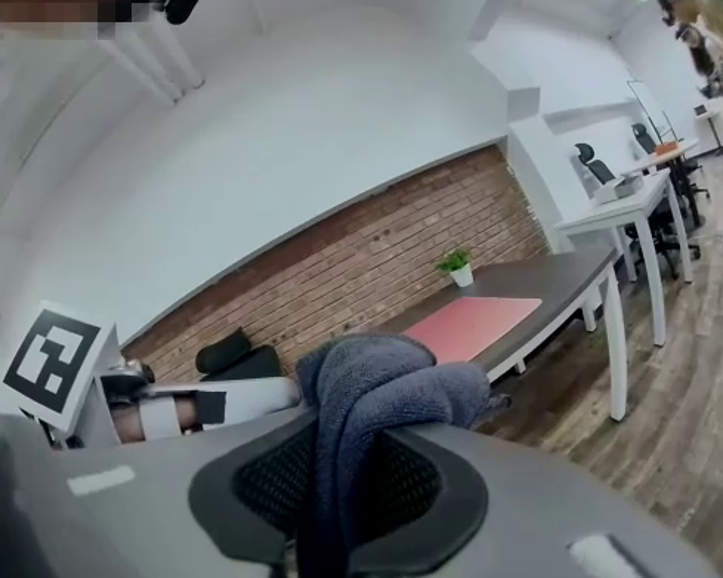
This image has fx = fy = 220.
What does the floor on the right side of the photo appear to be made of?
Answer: The floor appears to be made of wood or wood-look planks.
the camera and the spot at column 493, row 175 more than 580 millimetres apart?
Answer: Yes.
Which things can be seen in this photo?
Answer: The photo shows tables, office chairs, a crumpled cloth, a potted plant, a red mat, a black-and-white marker and a gripper.
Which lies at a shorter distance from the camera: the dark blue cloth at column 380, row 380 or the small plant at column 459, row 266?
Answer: The dark blue cloth.
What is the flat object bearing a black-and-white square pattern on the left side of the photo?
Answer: A fiducial marker
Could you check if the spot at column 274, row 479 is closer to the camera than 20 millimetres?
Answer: No.
